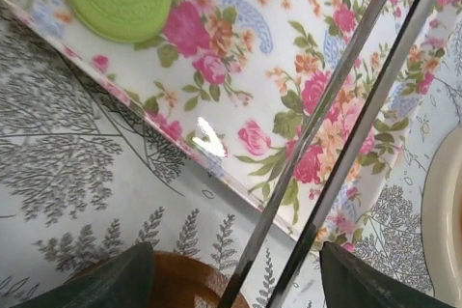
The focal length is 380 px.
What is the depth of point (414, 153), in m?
0.27
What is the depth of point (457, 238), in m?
0.28
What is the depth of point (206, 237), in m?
0.19
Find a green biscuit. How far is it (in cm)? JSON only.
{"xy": [116, 1], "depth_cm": 15.8}
